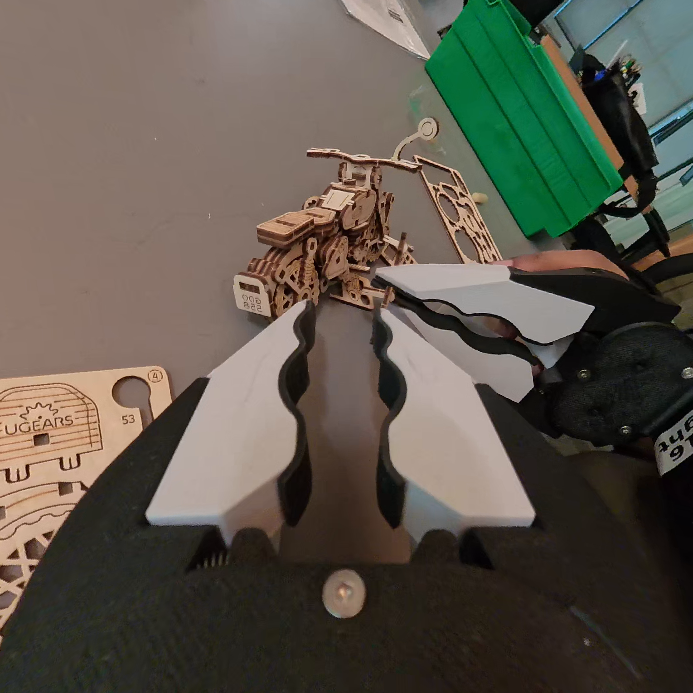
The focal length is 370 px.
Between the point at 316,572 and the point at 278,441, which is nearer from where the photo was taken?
the point at 316,572

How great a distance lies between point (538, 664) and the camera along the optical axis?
0.04 m

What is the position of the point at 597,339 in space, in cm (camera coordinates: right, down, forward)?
(12.1, -0.4, 17.4)

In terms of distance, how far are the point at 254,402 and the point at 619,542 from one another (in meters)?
0.07

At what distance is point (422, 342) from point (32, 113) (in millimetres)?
170

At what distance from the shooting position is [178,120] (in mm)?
184

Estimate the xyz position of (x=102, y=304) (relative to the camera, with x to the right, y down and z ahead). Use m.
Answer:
(-0.087, -0.015, 0.131)

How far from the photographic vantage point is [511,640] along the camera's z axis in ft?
0.15

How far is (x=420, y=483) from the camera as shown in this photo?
0.226 feet

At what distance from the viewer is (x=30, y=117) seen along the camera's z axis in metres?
0.14

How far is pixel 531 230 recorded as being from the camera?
470 millimetres

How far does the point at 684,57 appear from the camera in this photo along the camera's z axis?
14.703 ft

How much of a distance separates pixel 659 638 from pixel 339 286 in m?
0.18

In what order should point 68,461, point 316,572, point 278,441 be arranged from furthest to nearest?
1. point 68,461
2. point 278,441
3. point 316,572

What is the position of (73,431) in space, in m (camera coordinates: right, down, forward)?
(-0.082, 0.025, 0.110)

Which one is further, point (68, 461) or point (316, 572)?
point (68, 461)

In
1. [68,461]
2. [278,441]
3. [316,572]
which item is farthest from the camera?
[68,461]

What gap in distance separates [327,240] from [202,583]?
14.8cm

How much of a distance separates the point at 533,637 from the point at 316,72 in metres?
0.36

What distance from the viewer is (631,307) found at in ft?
0.53

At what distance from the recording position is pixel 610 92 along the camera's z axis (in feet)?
4.23

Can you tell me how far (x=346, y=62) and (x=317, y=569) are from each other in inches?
16.00
